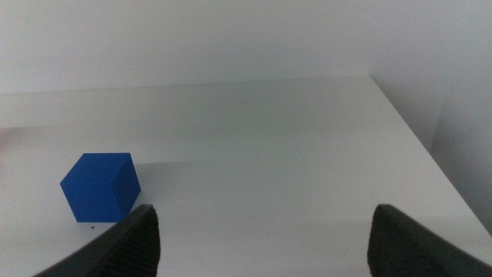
**Question:** In this wrist-cam shot, is the blue cube on the left or the right side of the fingers?
**Answer:** left

**Question:** How far forward until the jaws are level with the blue cube (cm)?
**Answer:** 18.0

